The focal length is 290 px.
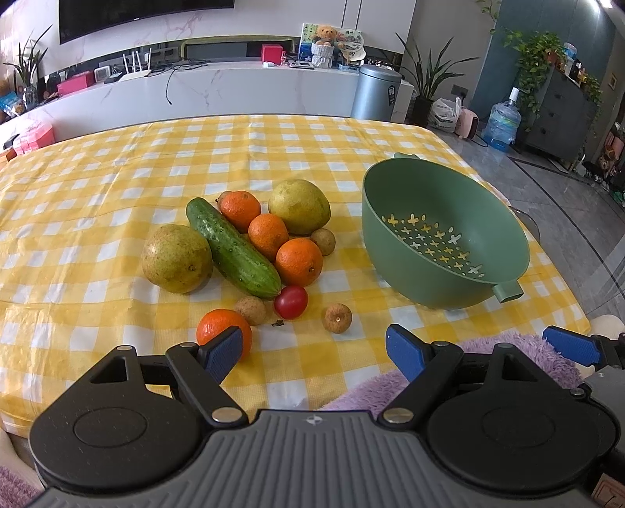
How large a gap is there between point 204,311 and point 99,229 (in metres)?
0.193

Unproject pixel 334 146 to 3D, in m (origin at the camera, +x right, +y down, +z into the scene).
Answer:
(0.035, -0.204, 0.494)

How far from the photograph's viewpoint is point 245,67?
1391mm

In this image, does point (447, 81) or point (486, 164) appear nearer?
point (486, 164)

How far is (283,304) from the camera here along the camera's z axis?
9.60 inches

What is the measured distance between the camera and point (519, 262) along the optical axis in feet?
0.839

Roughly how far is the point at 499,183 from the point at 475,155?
0.337 meters

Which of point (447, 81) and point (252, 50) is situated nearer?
point (252, 50)

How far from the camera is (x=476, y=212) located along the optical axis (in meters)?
0.333

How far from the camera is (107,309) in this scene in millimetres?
222

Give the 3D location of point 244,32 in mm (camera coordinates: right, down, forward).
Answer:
(-435, -1426, 1376)

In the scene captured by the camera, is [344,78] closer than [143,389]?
No

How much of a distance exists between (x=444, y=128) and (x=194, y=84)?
1.756 metres

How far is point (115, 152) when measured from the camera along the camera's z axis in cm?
41.9

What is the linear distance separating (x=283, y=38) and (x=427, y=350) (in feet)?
6.630

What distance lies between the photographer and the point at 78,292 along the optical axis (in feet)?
0.752

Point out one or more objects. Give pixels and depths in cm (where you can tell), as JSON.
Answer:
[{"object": "yellow checked tablecloth", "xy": [116, 176], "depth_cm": 37.0}, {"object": "white counter", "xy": [234, 90], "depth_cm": 145.1}, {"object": "empty green colander bowl", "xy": [445, 231], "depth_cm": 36.4}, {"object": "cucumber", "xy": [232, 248], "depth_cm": 25.3}, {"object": "tiled floor", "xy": [566, 218]}, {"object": "grey bin", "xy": [374, 91], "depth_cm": 140.8}]

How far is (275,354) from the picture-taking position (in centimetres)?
22.9
